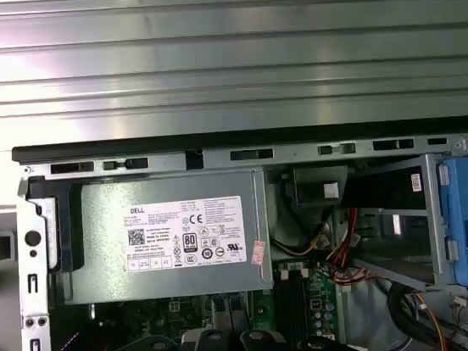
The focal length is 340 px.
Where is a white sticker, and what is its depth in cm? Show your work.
Position in the image: (185, 233)
Opposite edges: (124, 239), (244, 228)
Apparent size = sqrt((244 - 124)^2 + (239 - 228)^2) = 121 px
Real size ≈ 7.7 cm
Depth = focal length * real size / apparent size = 340 * 7.7 / 121 = 21.6 cm
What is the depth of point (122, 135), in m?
0.379
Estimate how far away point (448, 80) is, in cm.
39.1
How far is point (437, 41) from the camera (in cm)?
39.4
